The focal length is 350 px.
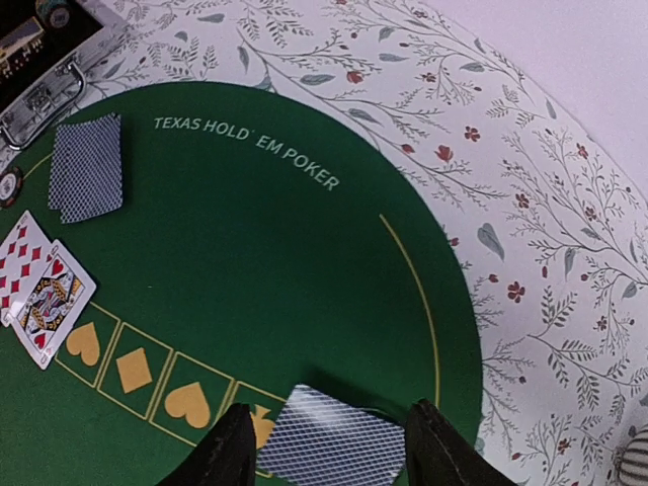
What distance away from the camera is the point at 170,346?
0.675ft

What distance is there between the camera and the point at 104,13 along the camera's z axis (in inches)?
11.95

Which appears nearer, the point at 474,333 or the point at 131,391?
the point at 131,391

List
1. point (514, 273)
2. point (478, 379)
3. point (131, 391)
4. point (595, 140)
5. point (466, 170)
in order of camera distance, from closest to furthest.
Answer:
point (131, 391)
point (478, 379)
point (514, 273)
point (466, 170)
point (595, 140)

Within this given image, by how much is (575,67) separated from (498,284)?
0.255 metres

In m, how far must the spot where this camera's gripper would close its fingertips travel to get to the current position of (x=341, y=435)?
0.110

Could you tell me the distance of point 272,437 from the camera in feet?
0.593

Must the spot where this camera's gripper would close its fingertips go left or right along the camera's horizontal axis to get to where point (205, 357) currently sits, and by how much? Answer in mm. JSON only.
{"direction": "left", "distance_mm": 80}

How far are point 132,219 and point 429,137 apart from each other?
246 mm

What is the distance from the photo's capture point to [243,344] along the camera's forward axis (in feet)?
0.692

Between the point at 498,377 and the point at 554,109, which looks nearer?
the point at 498,377

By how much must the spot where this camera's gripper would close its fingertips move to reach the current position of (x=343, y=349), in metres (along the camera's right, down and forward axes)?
(0.010, 0.018, 0.122)

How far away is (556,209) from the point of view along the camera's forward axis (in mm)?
264

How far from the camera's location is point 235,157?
0.250 meters

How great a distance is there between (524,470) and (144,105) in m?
0.437

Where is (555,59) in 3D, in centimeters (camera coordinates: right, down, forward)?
(24.7, -19.6, 27.8)

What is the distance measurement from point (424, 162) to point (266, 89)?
147mm

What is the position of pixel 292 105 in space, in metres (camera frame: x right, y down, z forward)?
(-0.028, -0.111, 0.269)

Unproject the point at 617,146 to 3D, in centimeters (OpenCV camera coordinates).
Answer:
(33.3, -10.8, 28.6)

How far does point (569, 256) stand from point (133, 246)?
0.355 m

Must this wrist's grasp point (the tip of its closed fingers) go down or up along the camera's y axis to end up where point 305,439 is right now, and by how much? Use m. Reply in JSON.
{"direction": "down", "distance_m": 0.065}

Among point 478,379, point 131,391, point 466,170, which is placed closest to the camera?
point 131,391

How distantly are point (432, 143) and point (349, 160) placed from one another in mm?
75

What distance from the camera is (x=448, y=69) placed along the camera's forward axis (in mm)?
302

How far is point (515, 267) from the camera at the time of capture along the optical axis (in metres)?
0.244

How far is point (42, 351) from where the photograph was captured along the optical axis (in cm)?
19.0

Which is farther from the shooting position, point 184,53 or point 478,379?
point 184,53
